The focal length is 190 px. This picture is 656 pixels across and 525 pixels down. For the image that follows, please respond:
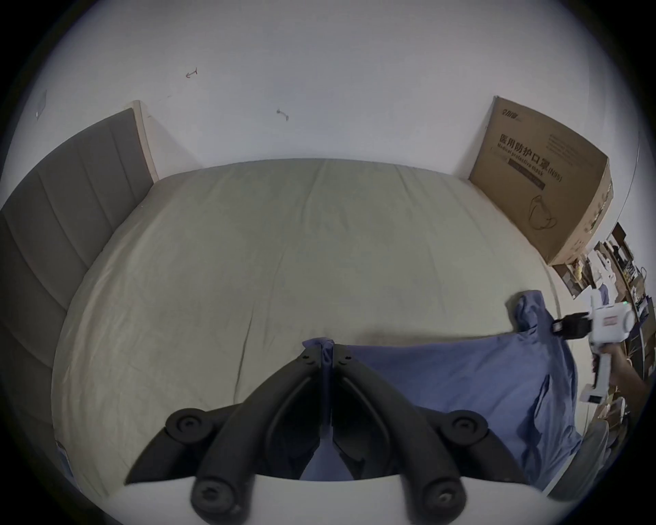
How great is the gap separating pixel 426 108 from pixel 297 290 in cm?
83.6

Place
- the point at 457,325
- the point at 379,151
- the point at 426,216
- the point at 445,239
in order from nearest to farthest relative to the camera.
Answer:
the point at 457,325, the point at 445,239, the point at 426,216, the point at 379,151

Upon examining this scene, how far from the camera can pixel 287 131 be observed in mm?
600

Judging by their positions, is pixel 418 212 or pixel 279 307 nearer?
pixel 279 307

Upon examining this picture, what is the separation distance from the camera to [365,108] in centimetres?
55.6

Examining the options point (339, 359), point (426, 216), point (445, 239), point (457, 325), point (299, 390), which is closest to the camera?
point (299, 390)

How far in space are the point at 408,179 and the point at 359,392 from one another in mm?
694

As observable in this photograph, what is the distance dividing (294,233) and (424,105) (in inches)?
29.17

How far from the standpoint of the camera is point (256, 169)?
57.2cm

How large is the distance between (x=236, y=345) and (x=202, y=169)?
28.66 inches

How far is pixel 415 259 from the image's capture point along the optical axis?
341 millimetres

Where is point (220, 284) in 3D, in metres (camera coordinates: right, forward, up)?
(-0.169, 0.272, -0.033)

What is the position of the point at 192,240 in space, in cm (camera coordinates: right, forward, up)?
(-27.6, 33.3, 4.8)

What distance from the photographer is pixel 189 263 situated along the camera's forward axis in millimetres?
293

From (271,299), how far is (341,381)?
205 mm

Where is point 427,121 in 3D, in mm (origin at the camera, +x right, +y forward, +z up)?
(408, 592, 583)

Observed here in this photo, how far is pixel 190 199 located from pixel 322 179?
39.0 cm

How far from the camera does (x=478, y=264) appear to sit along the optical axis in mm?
349

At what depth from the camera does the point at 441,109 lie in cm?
54.5

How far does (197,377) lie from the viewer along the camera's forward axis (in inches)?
7.00

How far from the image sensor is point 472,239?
408 millimetres

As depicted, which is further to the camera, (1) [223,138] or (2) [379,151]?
(2) [379,151]

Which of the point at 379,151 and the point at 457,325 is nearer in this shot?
the point at 457,325
